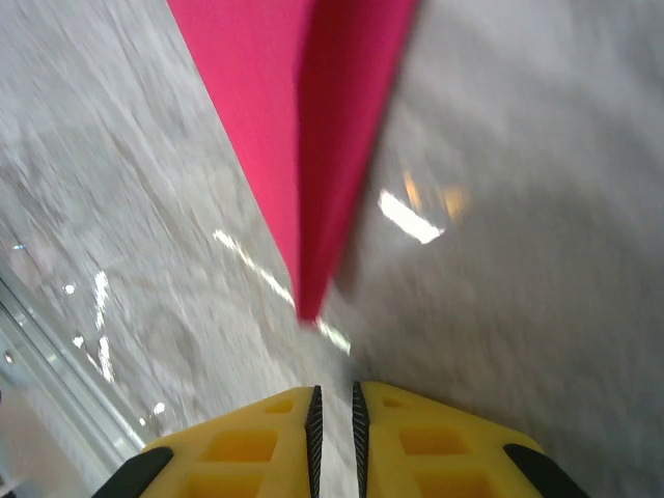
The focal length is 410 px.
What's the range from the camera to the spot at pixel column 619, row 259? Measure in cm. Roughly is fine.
6cm.
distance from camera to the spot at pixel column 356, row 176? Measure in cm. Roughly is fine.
7cm.
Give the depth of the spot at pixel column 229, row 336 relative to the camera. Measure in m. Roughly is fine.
0.12m.
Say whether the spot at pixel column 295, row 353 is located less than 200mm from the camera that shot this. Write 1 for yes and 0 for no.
1
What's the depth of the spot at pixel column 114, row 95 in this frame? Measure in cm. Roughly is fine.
11cm.
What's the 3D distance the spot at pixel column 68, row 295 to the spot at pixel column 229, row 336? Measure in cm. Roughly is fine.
12cm.
